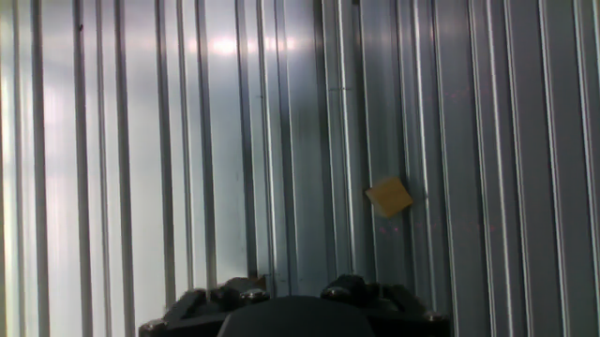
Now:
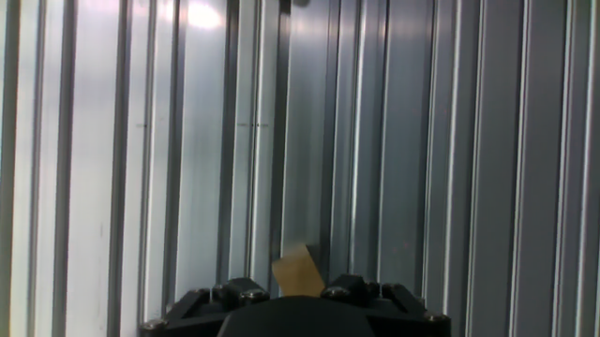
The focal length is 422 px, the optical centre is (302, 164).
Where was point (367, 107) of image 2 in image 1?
[427, 89]
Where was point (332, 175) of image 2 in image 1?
[405, 143]
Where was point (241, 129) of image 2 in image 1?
[333, 114]
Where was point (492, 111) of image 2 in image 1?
[523, 85]
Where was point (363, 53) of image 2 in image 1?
[419, 50]
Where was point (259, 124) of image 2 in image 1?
[346, 109]
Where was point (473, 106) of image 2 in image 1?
[508, 82]
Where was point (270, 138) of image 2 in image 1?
[355, 118]
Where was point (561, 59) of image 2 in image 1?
[571, 41]
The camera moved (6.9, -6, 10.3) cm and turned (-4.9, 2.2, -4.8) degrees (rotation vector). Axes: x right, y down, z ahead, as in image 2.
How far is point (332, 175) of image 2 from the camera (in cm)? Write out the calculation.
In image 1: (405, 143)
Lens distortion: small
With the camera's turn undone = (405, 143) rotated by (4.9, -2.2, 4.8) degrees = (392, 115)
Parallax in x = 392 - 332 = 60 px
Pixels from centre = 392 - 302 = 90 px
Depth = (focal length * move right - pixels from centre * move ahead) / parallax = (422 * 6.9 - 90 * 10.3) / 60 = (2911.8 - 927) / 60 = 1984.8 / 60 = 33.1 cm
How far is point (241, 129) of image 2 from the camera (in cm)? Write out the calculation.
In image 1: (333, 114)
Lens distortion: small
With the camera's turn undone = (333, 114) rotated by (4.9, -2.2, 4.8) degrees = (323, 79)
Parallax in x = 323 - 241 = 82 px
Pixels from centre = 323 - 302 = 21 px
Depth = (focal length * move right - pixels from centre * move ahead) / parallax = (422 * 6.9 - 21 * 10.3) / 82 = (2911.8 - 216.3) / 82 = 2695.5 / 82 = 32.9 cm
